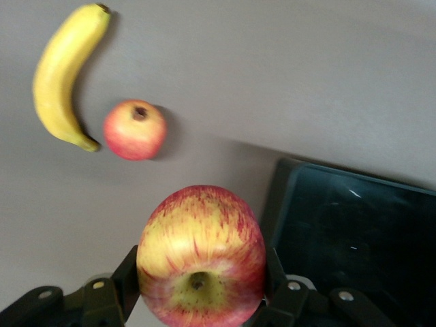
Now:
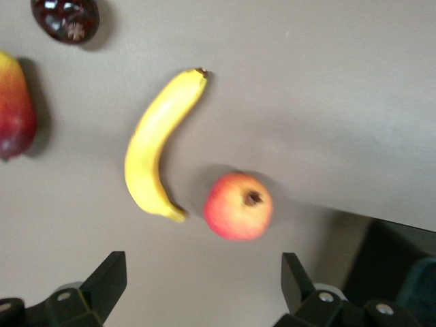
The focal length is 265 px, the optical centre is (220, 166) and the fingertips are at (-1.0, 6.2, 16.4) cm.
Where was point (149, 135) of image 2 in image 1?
[54, 61]
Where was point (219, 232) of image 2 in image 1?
[114, 148]
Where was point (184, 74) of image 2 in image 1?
[85, 8]
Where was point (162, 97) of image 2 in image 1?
[65, 26]
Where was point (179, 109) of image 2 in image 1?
[81, 38]
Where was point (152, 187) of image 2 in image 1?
[59, 112]
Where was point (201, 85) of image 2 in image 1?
[102, 18]
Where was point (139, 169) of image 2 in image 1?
[47, 93]
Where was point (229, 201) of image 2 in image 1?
[119, 116]
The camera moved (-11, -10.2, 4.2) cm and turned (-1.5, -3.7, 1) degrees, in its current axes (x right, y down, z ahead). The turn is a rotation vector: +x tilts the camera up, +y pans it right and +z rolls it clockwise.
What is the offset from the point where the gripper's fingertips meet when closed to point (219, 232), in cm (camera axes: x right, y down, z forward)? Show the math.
Same point in image 1: (114, 148)
Lens distortion: small
Corrected for the turn = (114, 148) rotated by (1.5, 3.7, -1) degrees = (133, 143)
Parallax in y = 143 - 232 = -89 px
Pixels from centre = 143 - 166 = -23 px
Depth = (focal length × move down - pixels from centre × move ahead) / parallax = (265 × (-10.2) - (-23) × 4.2) / (-89) = (-2703 - (-96.6)) / (-89) = -2606.4 / (-89) = 29.3 cm
Right of the camera = (x - centre x) × depth / focal length = (219 - 220) × 29.3 / 265 = -0.1 cm
Down from the camera = (y - centre y) × depth / focal length = (232 - 166) × 29.3 / 265 = 7.3 cm
Offset = (right, down, depth) - fingertips = (-0.1, 7.3, 29.3) - (-1.0, 6.2, 16.4) = (0.9, 1.1, 12.9) cm
Between the fingers? no
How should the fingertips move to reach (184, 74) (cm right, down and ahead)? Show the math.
Same point in image 1: (85, 8)
Lens distortion: small
Corrected for the turn = (85, 8) rotated by (1.5, 3.7, -1) degrees = (101, 6)
Parallax in x = 101 - 184 = -83 px
Pixels from centre = 101 - 220 = -119 px
Depth = (focal length × move right - pixels from centre × move ahead) / parallax = (265 × (-11) - (-119) × 4.2) / (-83) = (-2915 - (-499.8)) / (-83) = -2415.2 / (-83) = 29.1 cm
Right of the camera = (x - centre x) × depth / focal length = (184 - 220) × 29.1 / 265 = -4.0 cm
Down from the camera = (y - centre y) × depth / focal length = (74 - 166) × 29.1 / 265 = -10.1 cm
Offset = (right, down, depth) - fingertips = (-4.0, -10.1, 29.1) - (-1.0, 6.2, 16.4) = (-3.0, -16.3, 12.7) cm
Between the fingers? no
